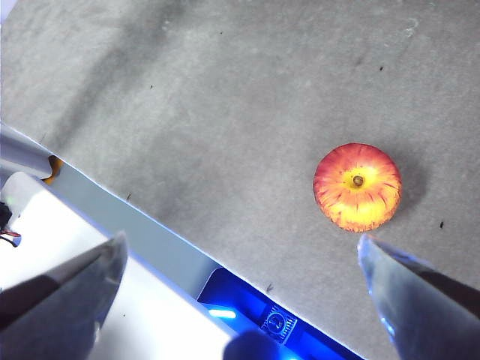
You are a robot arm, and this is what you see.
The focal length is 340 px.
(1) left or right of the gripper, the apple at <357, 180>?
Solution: right
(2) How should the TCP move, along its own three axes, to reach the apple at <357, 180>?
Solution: 88 mm to the right, 25 mm down, 133 mm forward.
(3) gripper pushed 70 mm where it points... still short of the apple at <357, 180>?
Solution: Yep.
